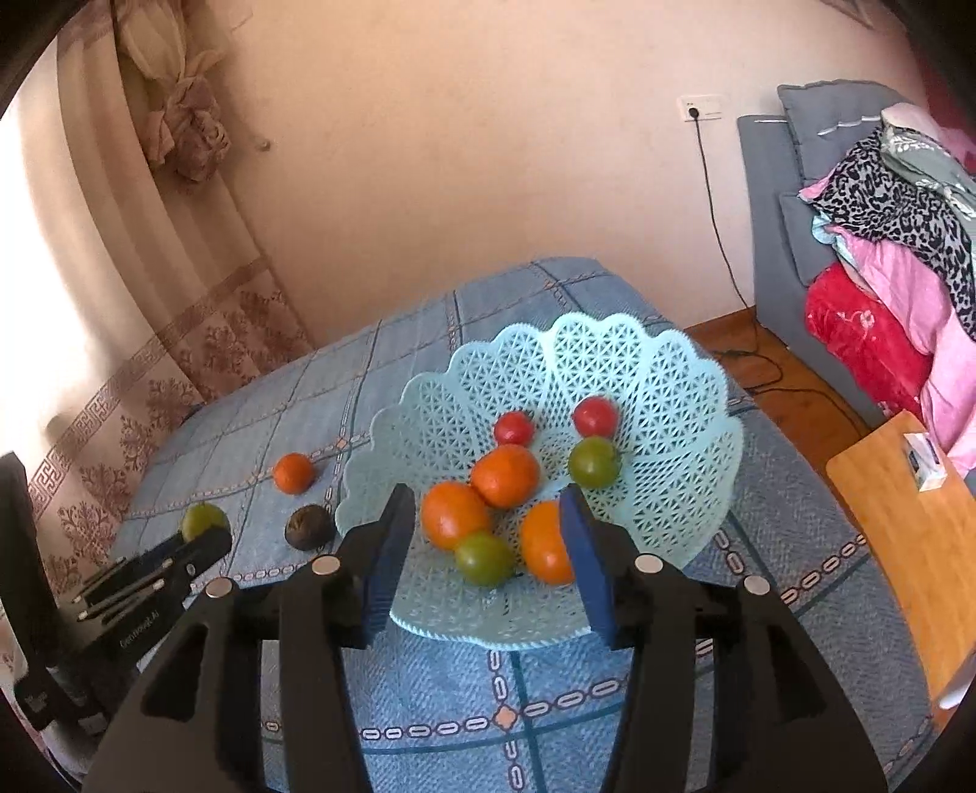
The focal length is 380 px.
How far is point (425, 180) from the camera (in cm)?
96.8
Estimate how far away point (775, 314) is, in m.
1.139
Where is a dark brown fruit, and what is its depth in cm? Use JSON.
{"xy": [310, 527], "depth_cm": 24.7}
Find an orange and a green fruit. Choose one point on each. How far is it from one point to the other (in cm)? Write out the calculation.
Orange: at (506, 474), depth ≈ 19.8 cm
Green fruit: at (595, 461), depth ≈ 19.0 cm
Gap across the image ≈ 4.7 cm
Depth gap = 19.8 - 19.0 = 0.8 cm
Distance = √(gap across the image² + depth gap²) = √(4.7² + 0.8²) = 4.8 cm
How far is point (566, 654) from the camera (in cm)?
14.0
